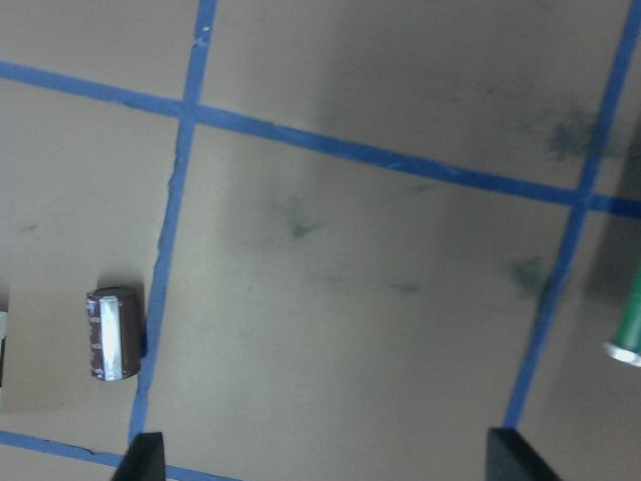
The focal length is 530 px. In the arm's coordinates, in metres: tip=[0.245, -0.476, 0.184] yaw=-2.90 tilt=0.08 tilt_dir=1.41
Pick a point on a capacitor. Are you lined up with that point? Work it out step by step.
Capacitor: at (113, 308)
Spot straight below the gripper: (307, 291)
Error right in the image ~ -0.119 m
Error up in the image ~ -0.004 m
Image right, in the arm's axes = (cos(yaw), sin(yaw)) = (cos(-2.90), sin(-2.90)) = (-0.971, -0.239)
Image up, in the arm's axes = (-sin(yaw), cos(yaw)) = (0.239, -0.971)
Move = error right * image right + error up * image up = -0.119 * (-0.971, -0.239) + (-0.004) * (0.239, -0.971) = (0.115, 0.032) m
Goal = tip + move = (0.245, -0.476) + (0.115, 0.032) = (0.360, -0.444) m
Distance to move = sqrt(0.115**2 + 0.032**2) = 0.119 m
Lined up (within 0.02 m)? 0.119 >= 0.02, so no
